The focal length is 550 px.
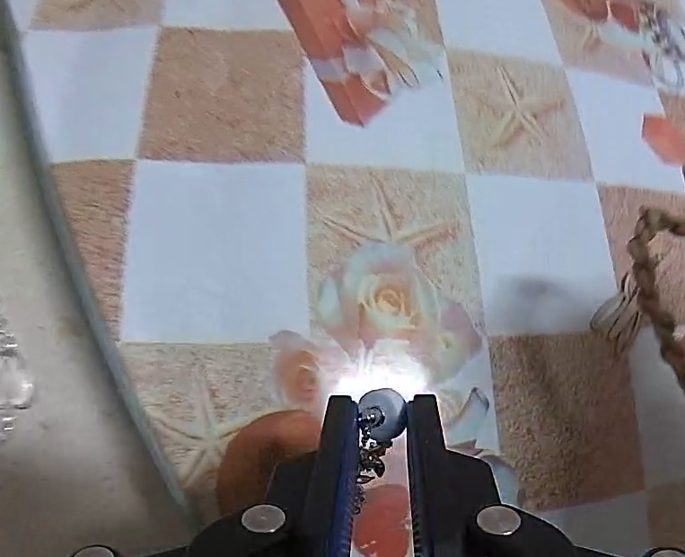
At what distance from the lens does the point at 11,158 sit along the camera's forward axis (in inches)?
6.99

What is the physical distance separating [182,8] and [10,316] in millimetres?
148

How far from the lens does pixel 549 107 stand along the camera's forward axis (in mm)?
236

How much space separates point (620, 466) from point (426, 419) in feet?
0.42

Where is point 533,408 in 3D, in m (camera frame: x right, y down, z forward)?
(0.069, 0.048, 0.189)

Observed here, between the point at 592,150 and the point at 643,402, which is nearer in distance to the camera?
the point at 643,402

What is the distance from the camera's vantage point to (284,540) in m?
0.08

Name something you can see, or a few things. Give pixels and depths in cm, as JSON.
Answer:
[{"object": "grey-blue bead", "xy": [390, 411], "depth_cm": 12.9}, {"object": "open grey tray", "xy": [20, 79], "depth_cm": 18.5}]

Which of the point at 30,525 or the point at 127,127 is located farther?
the point at 127,127

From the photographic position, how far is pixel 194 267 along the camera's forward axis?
0.602 feet

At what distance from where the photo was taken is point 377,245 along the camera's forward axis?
19.8 cm

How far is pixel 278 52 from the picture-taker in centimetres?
21.8

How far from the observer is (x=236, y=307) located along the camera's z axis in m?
0.18

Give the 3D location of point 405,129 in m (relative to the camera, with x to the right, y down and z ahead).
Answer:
(0.025, -0.060, 0.217)

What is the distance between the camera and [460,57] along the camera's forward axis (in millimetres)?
235

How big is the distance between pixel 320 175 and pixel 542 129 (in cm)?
10.6

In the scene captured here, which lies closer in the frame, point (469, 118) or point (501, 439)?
point (501, 439)

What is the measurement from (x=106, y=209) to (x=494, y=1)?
21.3 cm
